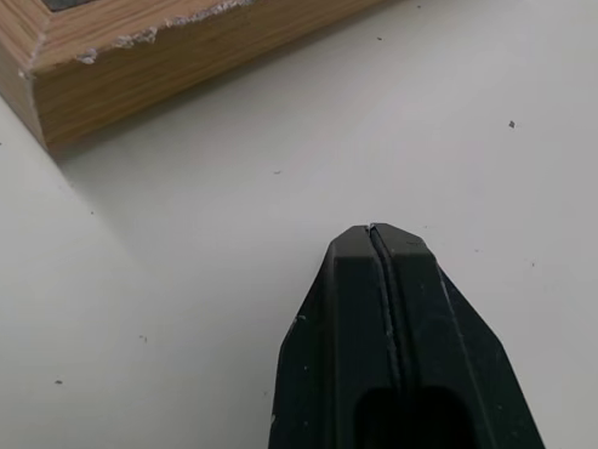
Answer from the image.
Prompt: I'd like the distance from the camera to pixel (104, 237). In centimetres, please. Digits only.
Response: 9.4

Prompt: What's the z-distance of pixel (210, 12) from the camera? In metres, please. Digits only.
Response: 0.094

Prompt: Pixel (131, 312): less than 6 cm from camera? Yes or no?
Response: No

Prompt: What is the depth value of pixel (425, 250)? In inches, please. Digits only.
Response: 3.0

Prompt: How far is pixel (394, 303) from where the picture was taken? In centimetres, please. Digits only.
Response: 6.7

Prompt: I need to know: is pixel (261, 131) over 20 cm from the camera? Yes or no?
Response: No

